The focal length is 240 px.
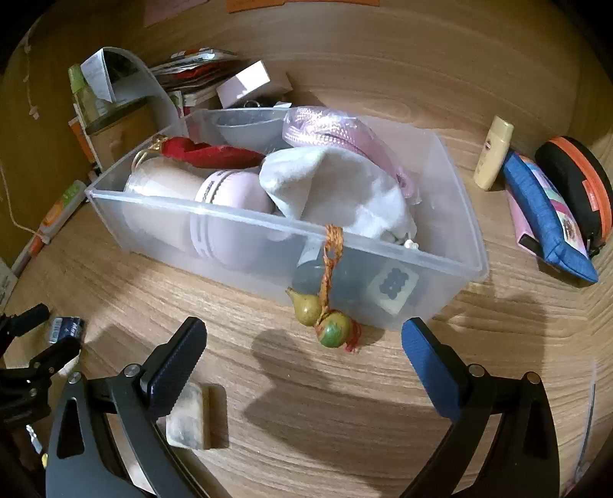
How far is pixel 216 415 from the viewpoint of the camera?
102mm

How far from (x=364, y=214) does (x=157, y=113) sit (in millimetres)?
287

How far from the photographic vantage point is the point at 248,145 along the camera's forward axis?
0.247m

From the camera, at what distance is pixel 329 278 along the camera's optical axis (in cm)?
9.8

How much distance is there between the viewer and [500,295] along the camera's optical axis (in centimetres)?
14.3

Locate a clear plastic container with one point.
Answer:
(469, 230)

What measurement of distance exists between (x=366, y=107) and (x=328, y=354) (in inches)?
11.69

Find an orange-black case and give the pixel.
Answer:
(579, 184)

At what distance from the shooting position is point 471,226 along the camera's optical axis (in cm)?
8.9

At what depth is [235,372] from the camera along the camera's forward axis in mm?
120

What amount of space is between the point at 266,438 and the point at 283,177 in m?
0.126

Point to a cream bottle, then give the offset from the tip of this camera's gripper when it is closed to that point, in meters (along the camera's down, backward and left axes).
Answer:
(492, 153), offset (-0.160, -0.071, -0.232)

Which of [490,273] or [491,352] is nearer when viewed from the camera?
[491,352]

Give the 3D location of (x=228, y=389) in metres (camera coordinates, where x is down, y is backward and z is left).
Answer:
(0.076, -0.113, 0.042)

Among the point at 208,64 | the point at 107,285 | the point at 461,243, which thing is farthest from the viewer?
the point at 208,64

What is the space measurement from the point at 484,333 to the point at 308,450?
13.9 centimetres

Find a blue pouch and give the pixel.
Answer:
[544,215]

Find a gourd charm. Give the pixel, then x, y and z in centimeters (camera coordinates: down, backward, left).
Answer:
(322, 314), at (2.9, -11.3, -1.0)

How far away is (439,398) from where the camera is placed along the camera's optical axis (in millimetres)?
63

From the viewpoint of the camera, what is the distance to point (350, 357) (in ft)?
0.411

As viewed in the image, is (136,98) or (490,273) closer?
(490,273)

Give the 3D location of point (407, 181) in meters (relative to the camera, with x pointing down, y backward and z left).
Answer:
(-0.060, -0.173, -0.085)

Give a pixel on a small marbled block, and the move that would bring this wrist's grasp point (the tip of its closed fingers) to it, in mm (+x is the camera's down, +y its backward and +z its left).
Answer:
(192, 418), offset (48, 38, 58)
